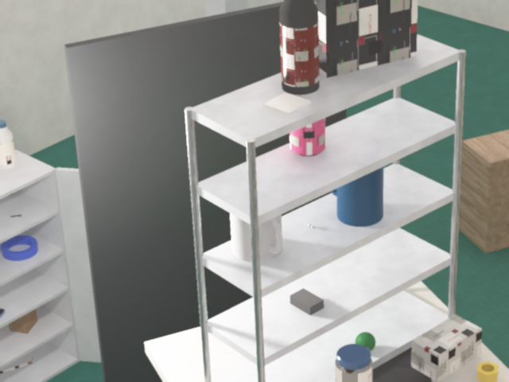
**Estimate, in the real 3D scene, the distance from the point at (56, 348) to the nut located at (487, 372). Measure in centimetres. Just the number.**
200

**distance camera the point at (281, 117)
Measure in centimetres. Just the number.**
223

**How far back from the lens is the point at (433, 362)? Measure in centimetres. Just the number.**
255

**Is it more than 130 cm from the camera to the box located at (446, 348)? (Y/N)**
Y

